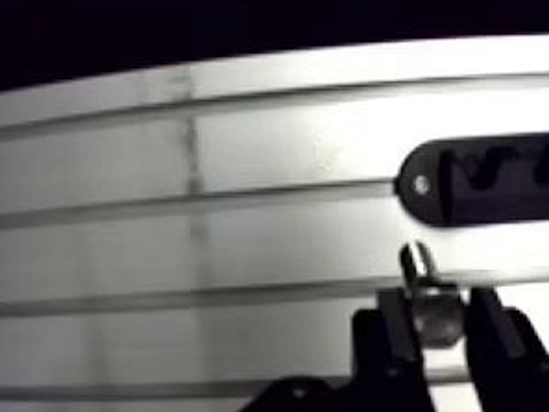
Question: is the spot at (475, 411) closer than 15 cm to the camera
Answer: No

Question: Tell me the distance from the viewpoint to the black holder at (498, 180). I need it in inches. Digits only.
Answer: 12.9

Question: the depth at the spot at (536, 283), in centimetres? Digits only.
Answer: 34.5

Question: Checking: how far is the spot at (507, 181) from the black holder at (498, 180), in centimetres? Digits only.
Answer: 0.5

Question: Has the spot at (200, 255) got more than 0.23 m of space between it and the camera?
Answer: Yes

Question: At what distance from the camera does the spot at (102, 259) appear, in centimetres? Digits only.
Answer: 37.5

